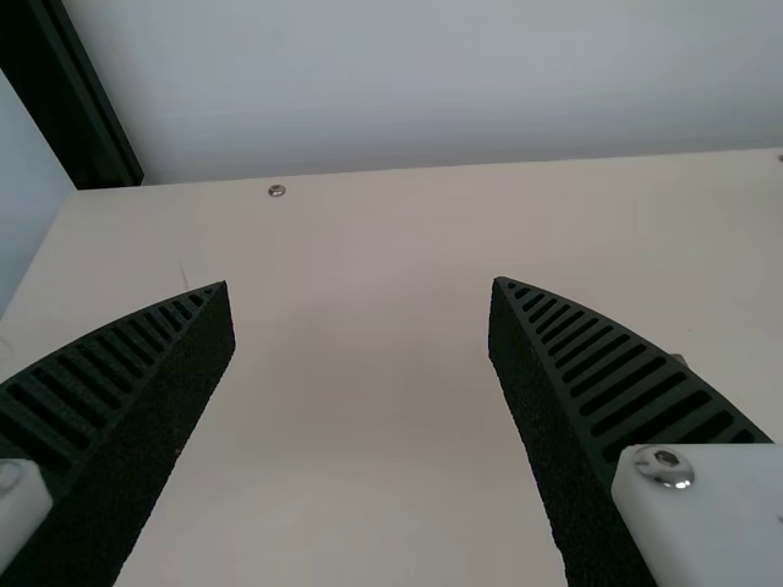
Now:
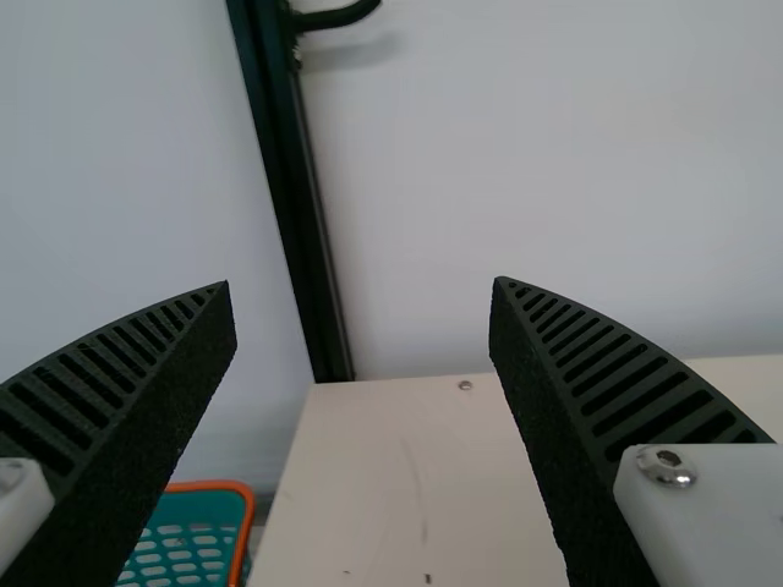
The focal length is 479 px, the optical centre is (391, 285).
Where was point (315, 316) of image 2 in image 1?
[39, 87]
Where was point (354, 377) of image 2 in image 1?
[138, 180]
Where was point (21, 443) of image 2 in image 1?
on the gripper
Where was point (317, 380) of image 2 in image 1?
[77, 186]
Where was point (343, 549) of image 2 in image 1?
hidden
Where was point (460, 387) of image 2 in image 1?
[271, 193]
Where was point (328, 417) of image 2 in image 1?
[86, 237]
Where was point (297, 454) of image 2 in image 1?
[32, 289]
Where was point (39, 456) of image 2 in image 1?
on the gripper
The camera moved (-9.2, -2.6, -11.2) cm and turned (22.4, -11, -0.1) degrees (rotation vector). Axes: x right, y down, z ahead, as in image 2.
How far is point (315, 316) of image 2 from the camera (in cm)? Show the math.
Same point in image 1: (39, 87)
Lens distortion: small
Corrected for the turn = (39, 87) rotated by (-22.4, 11, 0.1) degrees = (183, 294)
Shift in x = 183 - 315 = -132 px
Pixels from centre = 183 - 391 = -208 px
Depth = (focal length · move right - pixels from centre · move ahead) / shift = (479 · (-9.2) - (-208) · (-11.2)) / (-132) = (-4406.8 - 2329.6) / (-132) = -6736.4 / (-132) = 51.0 cm
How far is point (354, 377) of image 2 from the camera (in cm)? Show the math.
Same point in image 1: (138, 180)
Lens distortion: small
Corrected for the turn = (138, 180) rotated by (-22.4, 11, 0.1) degrees = (248, 371)
Shift in x = 248 - 354 = -106 px
Pixels from centre = 248 - 391 = -143 px
Depth = (focal length · move right - pixels from centre · move ahead) / shift = (479 · (-9.2) - (-143) · (-11.2)) / (-106) = (-4406.8 - 1601.6) / (-106) = -6008.4 / (-106) = 56.7 cm
